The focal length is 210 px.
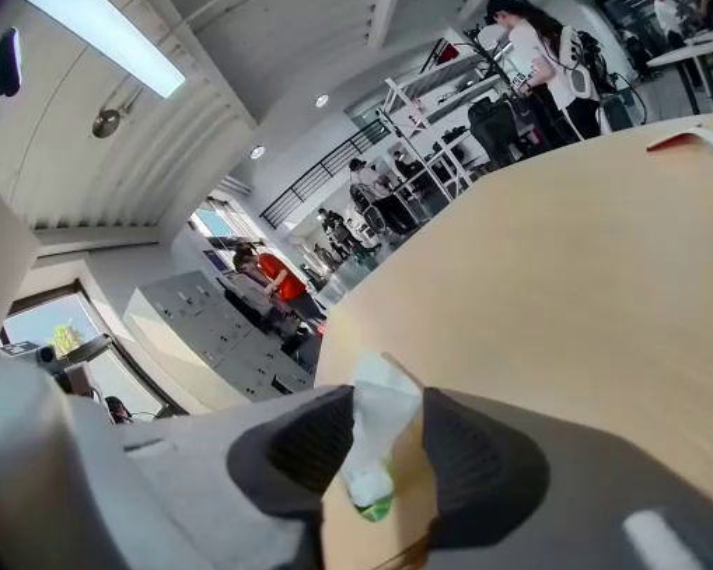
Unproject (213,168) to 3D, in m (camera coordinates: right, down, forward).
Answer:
(-1.740, -1.350, 2.137)

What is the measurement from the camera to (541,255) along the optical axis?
24.0cm

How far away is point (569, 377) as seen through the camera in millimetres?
115

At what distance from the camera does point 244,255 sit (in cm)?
197.7

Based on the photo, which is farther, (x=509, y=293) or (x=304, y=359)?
(x=304, y=359)

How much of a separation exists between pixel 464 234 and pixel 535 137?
11.172 ft

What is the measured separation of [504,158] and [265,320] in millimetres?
3401

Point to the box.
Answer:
(384, 537)

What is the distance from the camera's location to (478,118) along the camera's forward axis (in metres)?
1.349

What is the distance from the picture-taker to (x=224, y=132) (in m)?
2.018

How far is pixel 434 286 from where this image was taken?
0.437 metres

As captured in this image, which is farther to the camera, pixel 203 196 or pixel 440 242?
pixel 203 196

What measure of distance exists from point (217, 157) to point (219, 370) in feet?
7.553

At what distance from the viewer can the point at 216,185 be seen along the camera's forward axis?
2351 mm

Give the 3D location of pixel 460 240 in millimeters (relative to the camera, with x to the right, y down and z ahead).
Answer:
(275, -121, 513)

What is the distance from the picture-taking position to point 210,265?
3.057 m

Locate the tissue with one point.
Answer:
(391, 387)

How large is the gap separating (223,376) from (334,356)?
143.5 centimetres

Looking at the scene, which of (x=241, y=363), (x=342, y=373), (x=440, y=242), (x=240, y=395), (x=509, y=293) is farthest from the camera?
(x=241, y=363)
